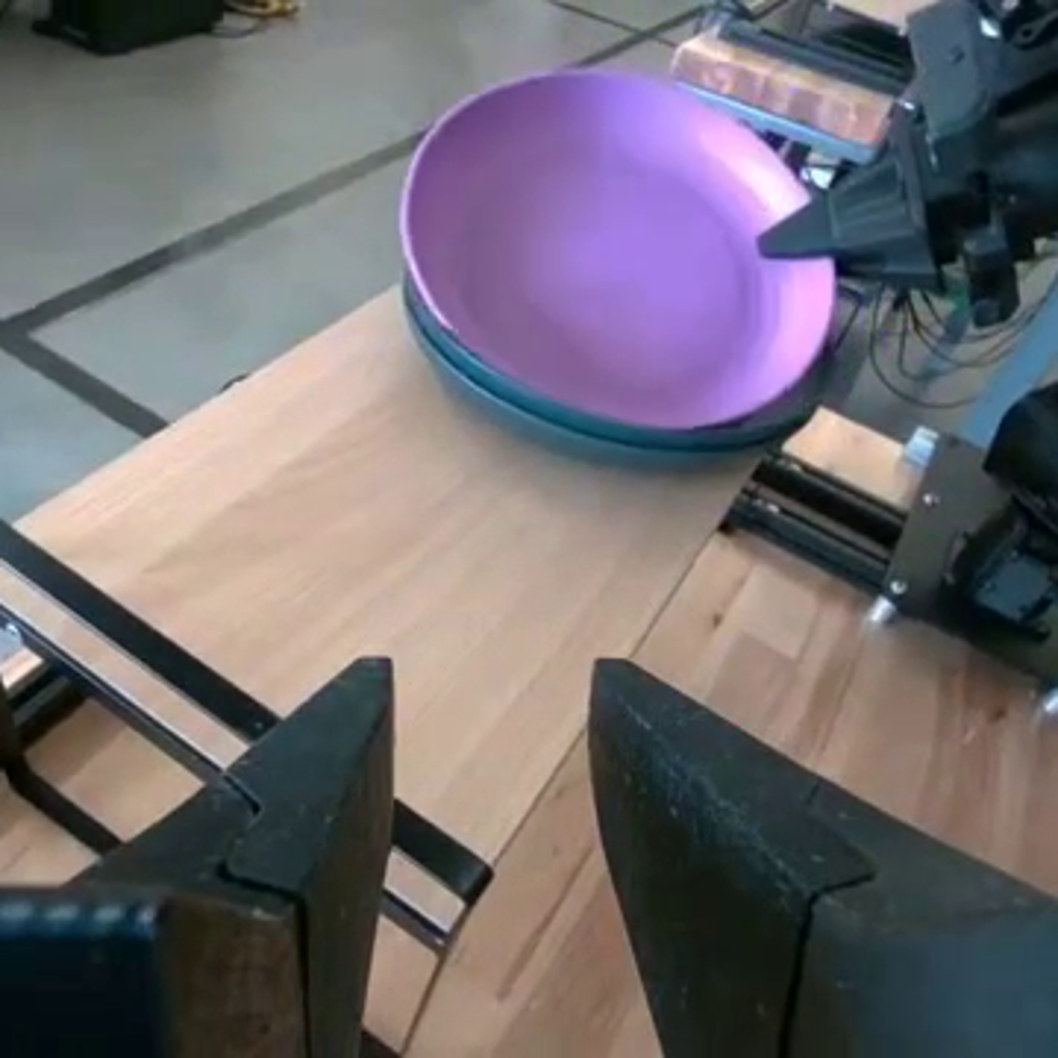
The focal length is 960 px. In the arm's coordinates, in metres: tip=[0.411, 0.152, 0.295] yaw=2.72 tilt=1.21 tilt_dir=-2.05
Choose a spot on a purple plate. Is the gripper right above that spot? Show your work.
Purple plate: pixel (598, 192)
Where the gripper would land: below the image
Error right in the image ≈ 0.091 m
Error up in the image ≈ 0.397 m
Image right, in the arm's axes = (cos(yaw), sin(yaw)) = (cos(2.72), sin(2.72)) = (-0.912, 0.409)
Image up, in the arm's axes = (-sin(yaw), cos(yaw)) = (-0.409, -0.912)
Move = error right × image right + error up × image up = 0.091 × (-0.912, 0.409) + 0.397 × (-0.409, -0.912) = (-0.245, -0.325) m
Target = tip + move = (0.411, 0.152) + (-0.245, -0.325) = (0.166, -0.173) m
Distance to move = √((-0.245)² + (-0.325)²) = 0.407 m
Lined up (within 0.02 m)? 0.407 ≥ 0.02, so no
